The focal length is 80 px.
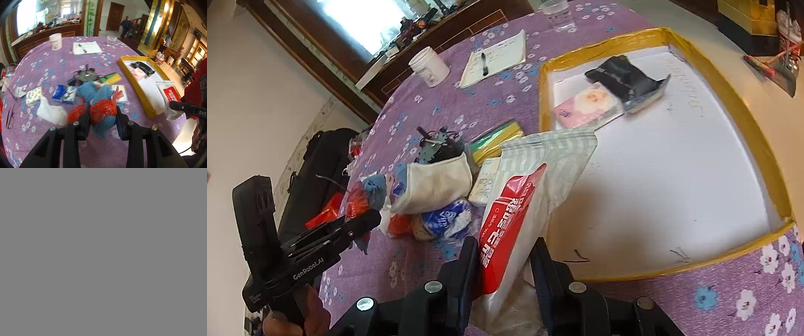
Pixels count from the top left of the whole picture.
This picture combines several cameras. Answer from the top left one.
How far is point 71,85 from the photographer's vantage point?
0.265m

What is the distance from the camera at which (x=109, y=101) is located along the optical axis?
0.105m

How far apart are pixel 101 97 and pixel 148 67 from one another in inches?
13.44

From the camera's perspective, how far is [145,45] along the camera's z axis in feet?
5.824

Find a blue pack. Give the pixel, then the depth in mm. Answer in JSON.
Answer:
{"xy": [60, 94], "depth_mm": 218}

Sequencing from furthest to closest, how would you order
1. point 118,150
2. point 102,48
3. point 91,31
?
point 91,31, point 102,48, point 118,150

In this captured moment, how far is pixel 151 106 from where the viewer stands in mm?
215

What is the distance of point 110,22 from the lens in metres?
3.573

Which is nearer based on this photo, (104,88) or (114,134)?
(104,88)

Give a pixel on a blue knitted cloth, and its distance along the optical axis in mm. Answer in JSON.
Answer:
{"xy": [103, 94], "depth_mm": 113}

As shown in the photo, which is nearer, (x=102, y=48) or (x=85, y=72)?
(x=85, y=72)

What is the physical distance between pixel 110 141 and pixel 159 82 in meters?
0.212

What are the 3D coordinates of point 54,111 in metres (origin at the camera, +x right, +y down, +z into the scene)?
(-0.132, 0.067, 0.180)

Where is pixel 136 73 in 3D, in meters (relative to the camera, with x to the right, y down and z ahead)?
(0.145, -0.059, 0.325)

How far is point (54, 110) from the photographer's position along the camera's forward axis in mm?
181

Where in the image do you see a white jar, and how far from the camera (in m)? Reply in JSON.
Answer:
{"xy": [55, 41], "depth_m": 0.376}

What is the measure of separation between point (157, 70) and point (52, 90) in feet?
1.771

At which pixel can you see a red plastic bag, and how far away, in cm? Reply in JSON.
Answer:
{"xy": [103, 111], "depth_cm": 9.5}

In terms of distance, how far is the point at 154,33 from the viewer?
134.3 centimetres

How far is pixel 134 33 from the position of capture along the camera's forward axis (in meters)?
2.816

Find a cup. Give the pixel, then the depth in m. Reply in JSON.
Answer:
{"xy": [111, 40], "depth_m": 0.503}

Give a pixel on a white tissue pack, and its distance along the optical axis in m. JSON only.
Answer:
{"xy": [123, 99], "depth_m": 0.248}

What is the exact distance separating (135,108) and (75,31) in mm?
1235
